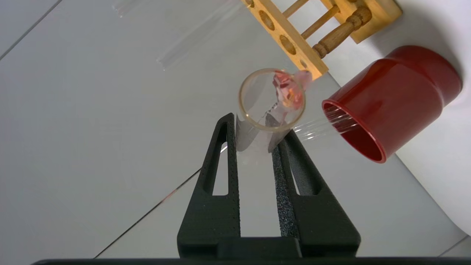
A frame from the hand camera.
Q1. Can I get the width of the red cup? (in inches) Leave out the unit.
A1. 2.9

